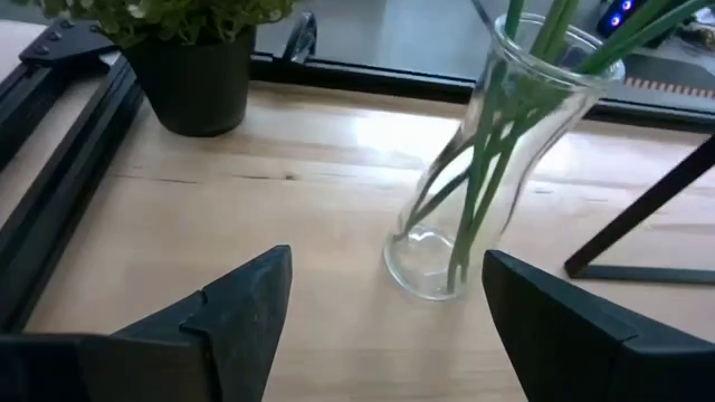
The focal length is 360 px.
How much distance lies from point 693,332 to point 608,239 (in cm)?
9.5

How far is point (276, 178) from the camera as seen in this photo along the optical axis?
0.251 meters

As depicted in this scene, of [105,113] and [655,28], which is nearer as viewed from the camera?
[655,28]

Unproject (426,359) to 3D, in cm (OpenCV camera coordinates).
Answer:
(3.5, 8.2, 19.1)

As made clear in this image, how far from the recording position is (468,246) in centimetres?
19.1

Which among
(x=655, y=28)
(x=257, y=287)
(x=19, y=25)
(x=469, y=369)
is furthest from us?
(x=19, y=25)

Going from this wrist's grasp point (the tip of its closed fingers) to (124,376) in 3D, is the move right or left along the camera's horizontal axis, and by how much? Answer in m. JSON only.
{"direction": "left", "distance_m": 0.037}

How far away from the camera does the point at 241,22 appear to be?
172 millimetres

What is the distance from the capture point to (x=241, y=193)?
23.8 cm

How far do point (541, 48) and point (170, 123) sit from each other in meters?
0.234

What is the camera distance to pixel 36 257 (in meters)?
0.177

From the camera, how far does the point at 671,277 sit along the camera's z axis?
0.255 meters

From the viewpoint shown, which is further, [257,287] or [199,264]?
[199,264]

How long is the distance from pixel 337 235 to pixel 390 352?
0.077m

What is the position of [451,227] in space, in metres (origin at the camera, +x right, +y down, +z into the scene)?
(0.048, 0.012, 0.188)

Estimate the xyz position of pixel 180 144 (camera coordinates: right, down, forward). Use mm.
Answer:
(-127, -42, 256)

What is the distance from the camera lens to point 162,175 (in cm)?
23.6

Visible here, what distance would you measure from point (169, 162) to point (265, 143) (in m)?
0.067

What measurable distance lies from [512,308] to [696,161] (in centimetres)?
14.9

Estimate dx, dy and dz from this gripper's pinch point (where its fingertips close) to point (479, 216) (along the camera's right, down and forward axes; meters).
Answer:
(0.048, -0.013, 0.066)

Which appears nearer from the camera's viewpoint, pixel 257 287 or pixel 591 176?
pixel 257 287

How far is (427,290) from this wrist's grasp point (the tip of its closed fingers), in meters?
0.115

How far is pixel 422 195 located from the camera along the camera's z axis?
19.6cm

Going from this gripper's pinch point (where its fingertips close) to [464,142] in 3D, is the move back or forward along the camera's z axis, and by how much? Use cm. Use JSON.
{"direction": "forward", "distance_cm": 4.6}

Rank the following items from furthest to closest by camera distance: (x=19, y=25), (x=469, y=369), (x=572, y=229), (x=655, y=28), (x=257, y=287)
(x=19, y=25) > (x=572, y=229) > (x=469, y=369) > (x=655, y=28) > (x=257, y=287)

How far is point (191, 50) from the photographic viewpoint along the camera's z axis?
0.650 feet

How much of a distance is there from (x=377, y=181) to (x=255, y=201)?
0.088 metres
